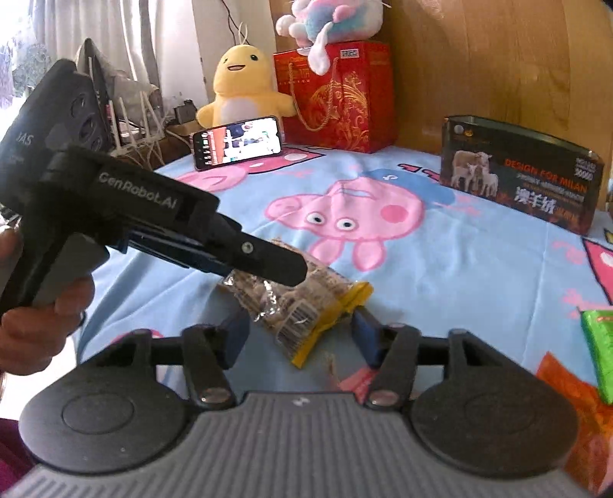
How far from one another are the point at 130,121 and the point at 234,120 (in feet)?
1.53

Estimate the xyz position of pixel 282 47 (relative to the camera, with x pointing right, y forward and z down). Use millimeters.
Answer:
(-43, 596, -500)

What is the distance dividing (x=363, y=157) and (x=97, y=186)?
1.281 feet

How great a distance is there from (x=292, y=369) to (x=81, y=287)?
0.12m

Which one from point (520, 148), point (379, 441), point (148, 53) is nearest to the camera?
point (379, 441)

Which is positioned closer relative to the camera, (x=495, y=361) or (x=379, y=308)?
(x=495, y=361)

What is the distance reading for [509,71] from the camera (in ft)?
0.94

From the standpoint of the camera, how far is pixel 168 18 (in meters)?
0.64

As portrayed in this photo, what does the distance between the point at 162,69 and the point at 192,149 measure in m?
0.67

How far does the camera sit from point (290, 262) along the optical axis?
0.14m

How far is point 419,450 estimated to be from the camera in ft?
0.13

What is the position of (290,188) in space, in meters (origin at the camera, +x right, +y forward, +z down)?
(-0.010, 0.340, -0.069)

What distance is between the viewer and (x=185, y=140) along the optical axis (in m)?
0.70

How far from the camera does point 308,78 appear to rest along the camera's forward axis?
0.45 metres

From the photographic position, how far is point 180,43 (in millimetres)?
658

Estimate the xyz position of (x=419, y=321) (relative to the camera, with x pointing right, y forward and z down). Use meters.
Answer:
(0.070, 0.151, 0.044)

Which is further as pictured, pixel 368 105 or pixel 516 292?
pixel 368 105

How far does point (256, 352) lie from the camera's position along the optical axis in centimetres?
15.2

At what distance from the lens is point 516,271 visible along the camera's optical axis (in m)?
0.17

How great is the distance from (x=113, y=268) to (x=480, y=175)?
1.317 ft

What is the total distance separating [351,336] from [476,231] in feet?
0.51

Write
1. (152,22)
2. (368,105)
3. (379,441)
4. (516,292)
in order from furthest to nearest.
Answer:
(152,22)
(368,105)
(516,292)
(379,441)

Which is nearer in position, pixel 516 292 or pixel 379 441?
pixel 379 441
